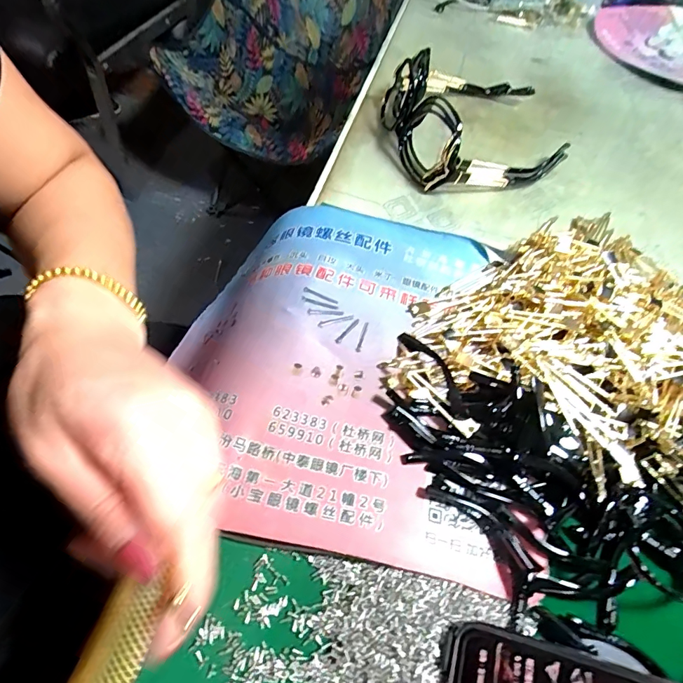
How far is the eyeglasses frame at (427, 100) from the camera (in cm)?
40.7
